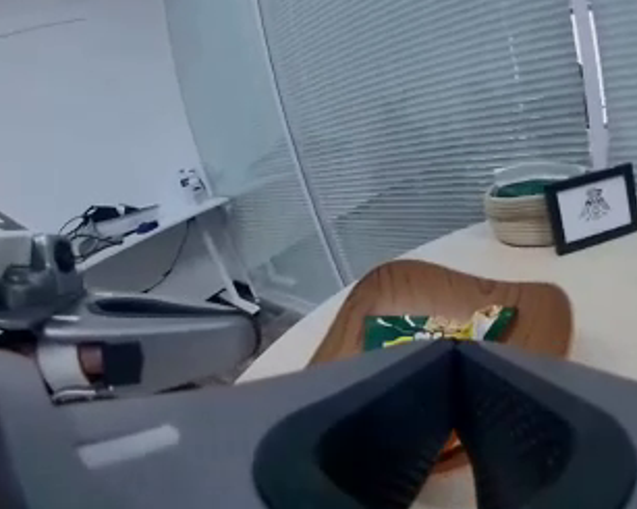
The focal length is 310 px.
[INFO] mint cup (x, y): not found
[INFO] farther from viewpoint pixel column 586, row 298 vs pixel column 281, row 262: pixel column 281, row 262
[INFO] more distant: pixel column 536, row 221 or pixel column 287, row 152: pixel column 287, row 152
